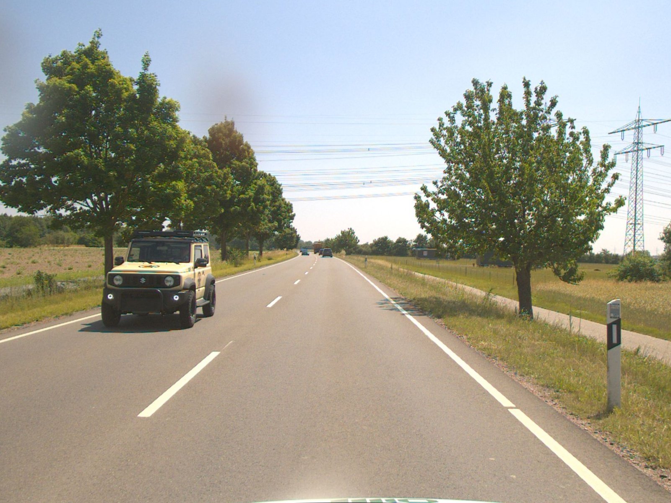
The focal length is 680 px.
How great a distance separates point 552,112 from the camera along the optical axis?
20.0 m

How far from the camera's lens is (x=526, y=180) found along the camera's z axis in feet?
61.0

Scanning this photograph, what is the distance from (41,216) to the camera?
2928 centimetres

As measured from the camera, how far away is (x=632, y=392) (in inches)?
287

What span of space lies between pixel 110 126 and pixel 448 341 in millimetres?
19541

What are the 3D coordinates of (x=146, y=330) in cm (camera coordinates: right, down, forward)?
(-349, 138, 1259)

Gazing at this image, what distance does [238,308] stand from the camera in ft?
56.3

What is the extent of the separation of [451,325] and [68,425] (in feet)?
30.2

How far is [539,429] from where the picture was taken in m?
5.83

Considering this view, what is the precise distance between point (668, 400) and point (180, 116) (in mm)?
23383

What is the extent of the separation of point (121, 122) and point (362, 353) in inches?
804

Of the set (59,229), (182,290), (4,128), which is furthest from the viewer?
(59,229)

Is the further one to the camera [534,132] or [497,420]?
[534,132]

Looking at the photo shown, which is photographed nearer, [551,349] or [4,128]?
[551,349]

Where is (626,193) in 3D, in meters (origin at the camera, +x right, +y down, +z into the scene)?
(7.97, -1.50, 18.38)

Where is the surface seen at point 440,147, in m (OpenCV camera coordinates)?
(3.42, -3.24, 22.09)

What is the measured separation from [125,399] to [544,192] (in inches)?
707

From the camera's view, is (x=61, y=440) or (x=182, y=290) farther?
(x=182, y=290)

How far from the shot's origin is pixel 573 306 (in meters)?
33.3

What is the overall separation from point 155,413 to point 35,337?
19.8ft

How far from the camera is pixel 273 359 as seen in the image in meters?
9.37

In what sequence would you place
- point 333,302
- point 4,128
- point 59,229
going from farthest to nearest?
point 59,229 → point 4,128 → point 333,302

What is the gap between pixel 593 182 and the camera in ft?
62.4
